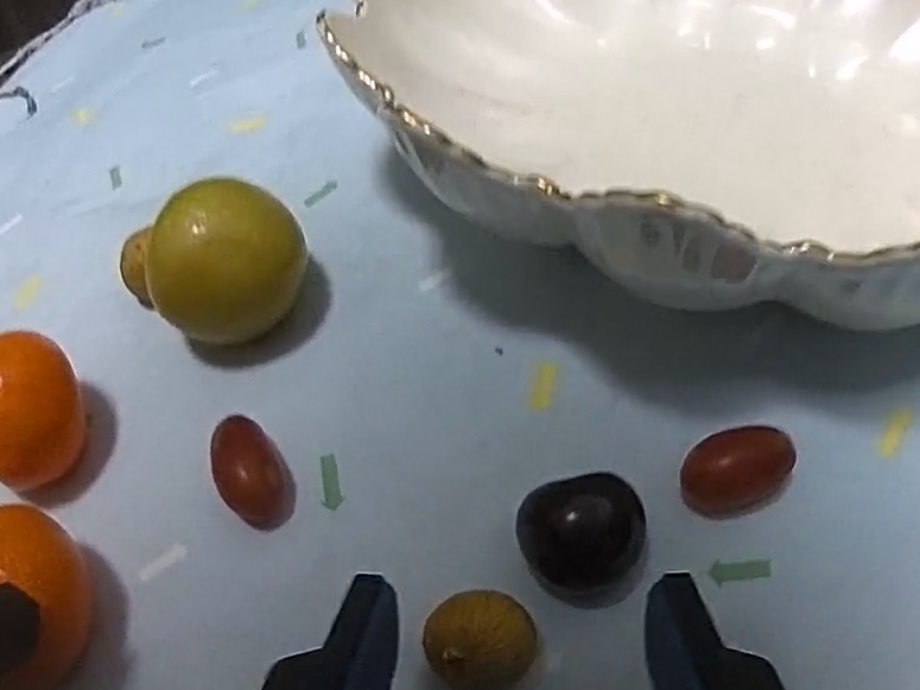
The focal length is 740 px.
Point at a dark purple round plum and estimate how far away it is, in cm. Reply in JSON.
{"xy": [581, 536], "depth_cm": 15.0}
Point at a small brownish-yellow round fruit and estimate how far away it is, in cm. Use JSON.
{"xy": [477, 643], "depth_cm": 13.9}
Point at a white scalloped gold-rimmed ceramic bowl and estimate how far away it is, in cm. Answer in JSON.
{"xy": [749, 277], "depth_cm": 14.6}
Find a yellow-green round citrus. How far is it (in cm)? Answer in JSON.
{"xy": [226, 254], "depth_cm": 17.8}
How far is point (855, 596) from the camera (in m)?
0.155
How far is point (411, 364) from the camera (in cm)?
19.9
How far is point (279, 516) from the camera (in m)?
0.175
